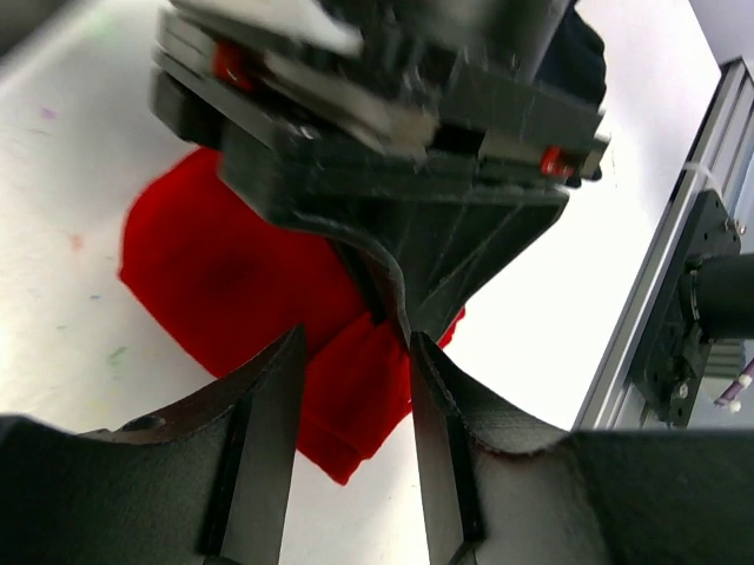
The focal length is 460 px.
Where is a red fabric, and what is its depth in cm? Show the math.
Pixel: (226, 279)
Opposite edges: (141, 196), (399, 420)
Size in pixels = √((399 − 141)² + (420 − 196)²) = 342 px
Real size ≈ 11.8 cm
Depth = focal length × real size / size in pixels = 460 × 11.8 / 342 = 15.9 cm
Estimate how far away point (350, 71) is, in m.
0.067
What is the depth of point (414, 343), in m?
0.134
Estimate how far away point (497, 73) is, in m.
0.078
